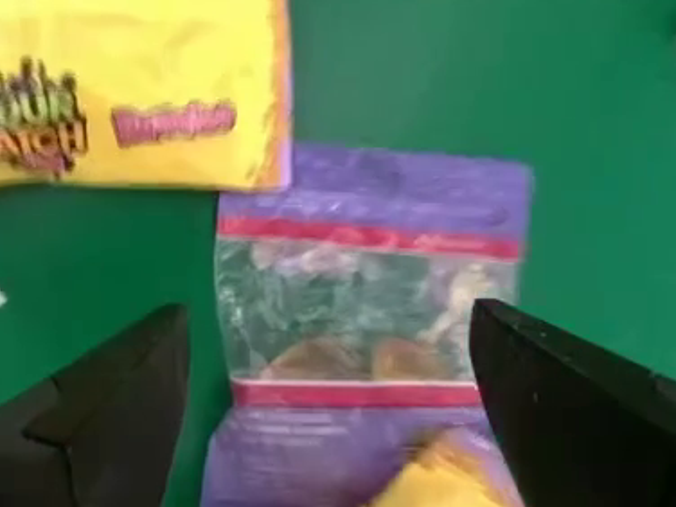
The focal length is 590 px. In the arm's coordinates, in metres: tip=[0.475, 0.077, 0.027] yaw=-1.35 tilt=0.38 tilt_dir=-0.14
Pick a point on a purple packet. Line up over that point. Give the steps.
Purple packet: at (367, 317)
Where the gripper would land: (304, 323)
Gap right in the picture ≈ 0.016 m
Gap up in the picture ≈ 0.001 m
Picture right, in the arm's axes = (cos(yaw), sin(yaw)) = (cos(-1.35), sin(-1.35)) = (0.219, -0.976)
Picture up, in the arm's axes = (-sin(yaw), cos(yaw)) = (0.976, 0.219)
Move = gap right × picture right + gap up × picture up = 0.016 × (0.219, -0.976) + 0.001 × (0.976, 0.219) = (0.004, -0.015) m
New position = tip + move = (0.475, 0.077) + (0.004, -0.015) = (0.479, 0.062) m
Length of the move = √(0.004² + (-0.015)²) = 0.016 m
Lined up already (within 0.02 m)? 0.016 < 0.02, so yes
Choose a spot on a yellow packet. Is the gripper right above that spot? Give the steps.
Yellow packet: at (80, 53)
Where the gripper would land: (304, 323)
Gap right in the picture ≈ -0.047 m
Gap up in the picture ≈ 0.055 m
Picture right, in the arm's axes = (cos(yaw), sin(yaw)) = (cos(-1.35), sin(-1.35)) = (0.219, -0.976)
Picture up, in the arm's axes = (-sin(yaw), cos(yaw)) = (0.976, 0.219)
Move = gap right × picture right + gap up × picture up = -0.047 × (0.219, -0.976) + 0.055 × (0.976, 0.219) = (0.043, 0.058) m
New position = tip + move = (0.475, 0.077) + (0.043, 0.058) = (0.518, 0.135) m
Length of the move = √(0.043² + 0.058²) = 0.072 m
Lined up (within 0.02 m)? 0.072 ≥ 0.02, so no
